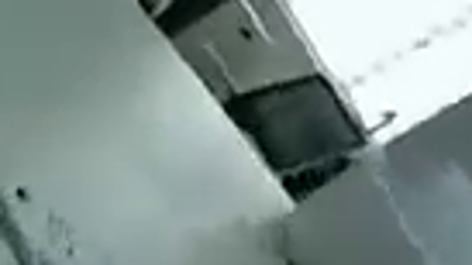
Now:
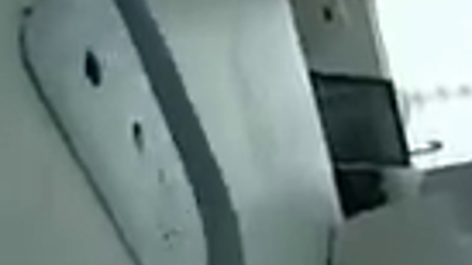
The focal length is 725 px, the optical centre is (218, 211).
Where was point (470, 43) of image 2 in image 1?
[389, 8]
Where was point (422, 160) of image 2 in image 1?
[380, 134]
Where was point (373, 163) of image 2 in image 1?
[333, 153]
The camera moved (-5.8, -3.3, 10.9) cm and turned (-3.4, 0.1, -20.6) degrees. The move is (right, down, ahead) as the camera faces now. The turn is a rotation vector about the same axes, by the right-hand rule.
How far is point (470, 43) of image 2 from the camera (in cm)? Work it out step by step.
In image 1: (389, 8)
Lens distortion: too large to triangulate
Depth by eye ≈ 389.2 cm
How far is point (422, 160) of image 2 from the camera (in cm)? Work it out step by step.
In image 1: (380, 134)
Lens distortion: too large to triangulate
Depth by eye ≈ 337.3 cm
